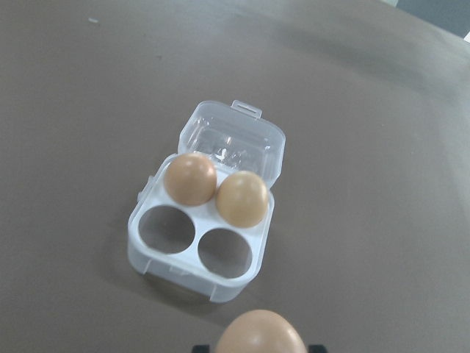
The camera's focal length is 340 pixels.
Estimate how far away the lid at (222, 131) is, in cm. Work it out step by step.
True span ≈ 10.4 cm
Edges: (189, 119), (283, 155)
Apparent span = √((283 − 189)² + (155 − 119)²) = 101 px
Depth = focal length × true span ÷ apparent span = 340 × 10.4 ÷ 101 = 35.0 cm
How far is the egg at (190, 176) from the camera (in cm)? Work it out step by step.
True span ≈ 4.1 cm
Edges: (190, 153), (190, 205)
Apparent span = 205 − 153 = 52 px
Depth = focal length × true span ÷ apparent span = 340 × 4.1 ÷ 52 = 26.8 cm
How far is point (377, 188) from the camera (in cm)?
41.3
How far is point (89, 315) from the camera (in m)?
0.224
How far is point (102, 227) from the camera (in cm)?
26.9
